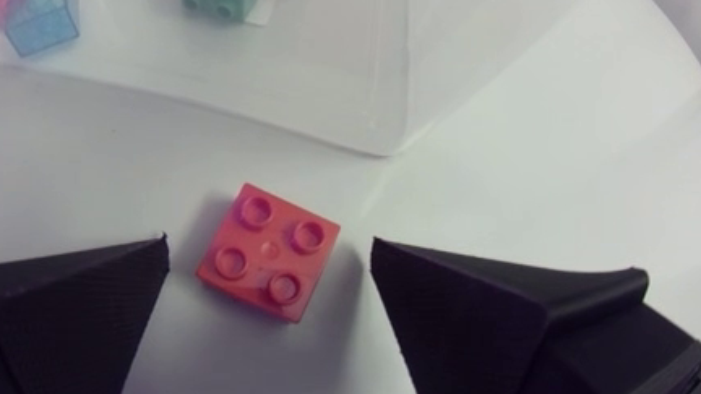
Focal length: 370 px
Would you say the red duplo brick at (x=268, y=248) or the container wall at (x=305, y=91) is farther from the camera? The container wall.
Is the spot at (x=435, y=373) more remote from the camera than the spot at (x=72, y=164)? Write 1 for yes and 0 for no. 0
Please tell me the depth of the spot at (x=445, y=276) as seen from the camera. Measure in m. Roughly is fine. ~0.08 meters.
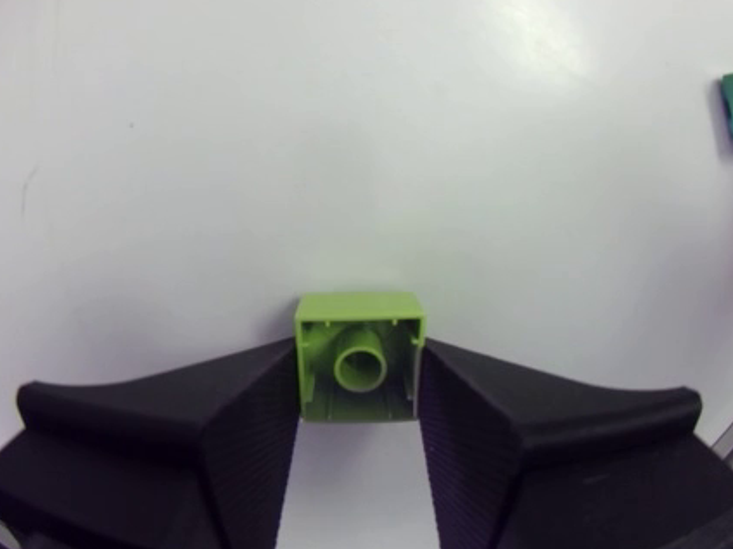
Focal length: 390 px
Would you say the lime brick at (x=360, y=358) or the spot at (x=127, y=539) is farther from the camera? The lime brick at (x=360, y=358).
Please tell me the depth of the spot at (x=597, y=189) as seen from the camera. Measure in m. Roughly is fine. ~0.11 meters.
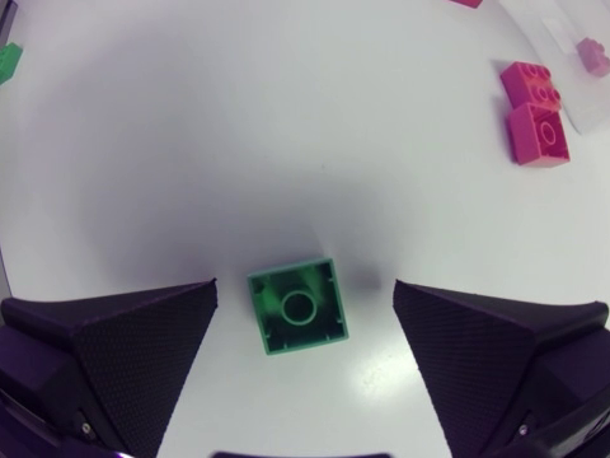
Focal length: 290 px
Please tell me the depth of the spot at (x=153, y=283) as seen from the camera. Measure in m. Roughly is fine. ~0.12 meters.
